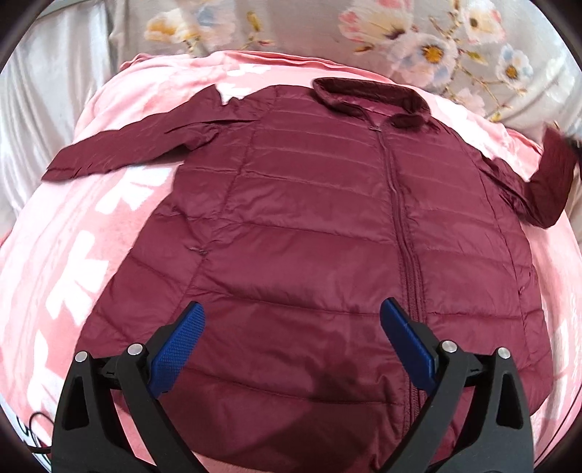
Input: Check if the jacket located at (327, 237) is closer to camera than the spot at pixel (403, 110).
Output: Yes.
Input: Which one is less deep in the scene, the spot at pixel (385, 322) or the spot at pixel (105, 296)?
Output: The spot at pixel (385, 322).
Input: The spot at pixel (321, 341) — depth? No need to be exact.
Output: 131 mm.
